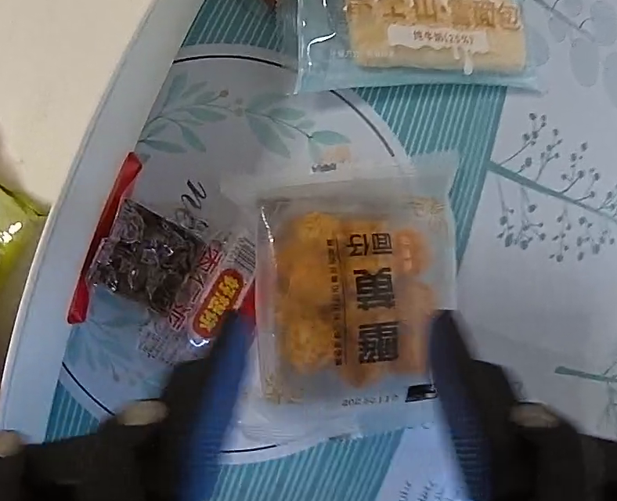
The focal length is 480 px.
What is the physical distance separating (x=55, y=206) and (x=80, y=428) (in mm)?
139

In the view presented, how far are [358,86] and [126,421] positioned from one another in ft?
0.626

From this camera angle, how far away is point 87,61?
21.0cm

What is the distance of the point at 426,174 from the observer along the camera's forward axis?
24.6 centimetres

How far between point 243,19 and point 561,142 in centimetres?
20.4

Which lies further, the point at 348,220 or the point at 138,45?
the point at 348,220

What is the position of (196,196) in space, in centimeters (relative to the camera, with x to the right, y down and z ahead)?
(-5.3, -2.5, 22.3)

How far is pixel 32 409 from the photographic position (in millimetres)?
159

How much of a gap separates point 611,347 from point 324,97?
0.245 m

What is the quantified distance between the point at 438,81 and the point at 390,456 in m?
0.201

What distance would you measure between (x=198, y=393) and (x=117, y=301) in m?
0.143

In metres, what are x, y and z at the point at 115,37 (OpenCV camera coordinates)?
(-0.099, -0.105, 0.212)

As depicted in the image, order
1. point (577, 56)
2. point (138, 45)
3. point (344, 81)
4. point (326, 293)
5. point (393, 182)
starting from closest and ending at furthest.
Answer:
1. point (138, 45)
2. point (326, 293)
3. point (344, 81)
4. point (393, 182)
5. point (577, 56)

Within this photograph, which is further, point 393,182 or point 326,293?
point 393,182

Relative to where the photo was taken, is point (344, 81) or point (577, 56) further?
point (577, 56)

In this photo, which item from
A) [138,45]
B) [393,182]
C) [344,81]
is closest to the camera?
[138,45]

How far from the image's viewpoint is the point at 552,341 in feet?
0.859

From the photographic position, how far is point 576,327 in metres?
0.266

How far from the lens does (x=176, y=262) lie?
20.5cm

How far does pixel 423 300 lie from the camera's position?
200 millimetres

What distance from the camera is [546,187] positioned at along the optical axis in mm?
262

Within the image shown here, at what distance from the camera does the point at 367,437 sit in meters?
0.238

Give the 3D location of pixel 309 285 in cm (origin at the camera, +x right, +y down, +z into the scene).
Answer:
(0.0, 1.4, 19.2)
